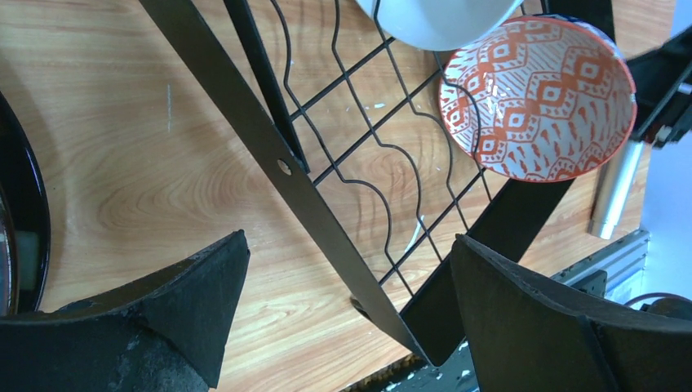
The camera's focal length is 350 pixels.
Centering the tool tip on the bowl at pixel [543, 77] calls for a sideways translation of 0.131 m right.
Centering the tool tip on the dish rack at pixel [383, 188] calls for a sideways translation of 0.023 m right.
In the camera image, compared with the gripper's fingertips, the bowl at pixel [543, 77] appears higher.
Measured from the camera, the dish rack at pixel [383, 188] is 0.258 m away.
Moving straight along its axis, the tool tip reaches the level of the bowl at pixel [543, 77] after 0.135 m.
